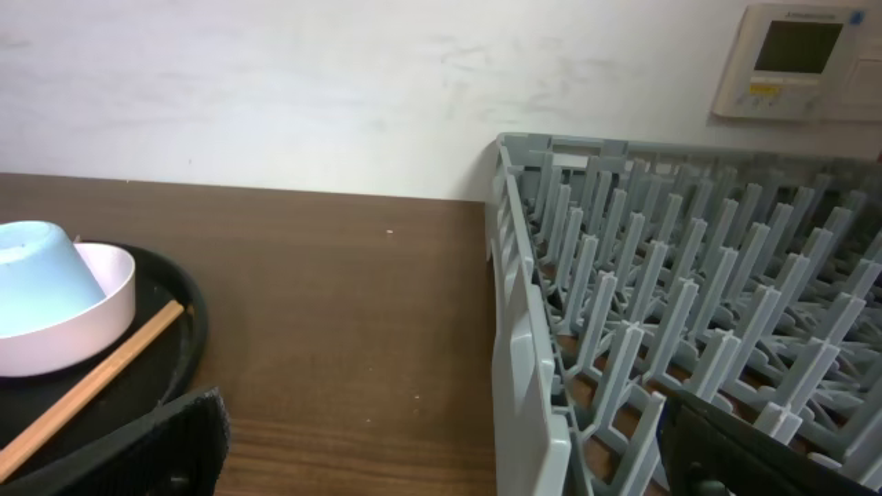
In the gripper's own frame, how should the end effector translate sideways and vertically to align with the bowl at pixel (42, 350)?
left 10.5 inches, then down 4.6 inches
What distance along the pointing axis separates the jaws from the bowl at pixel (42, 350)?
6.6 inches
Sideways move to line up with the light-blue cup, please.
left 10.5 inches
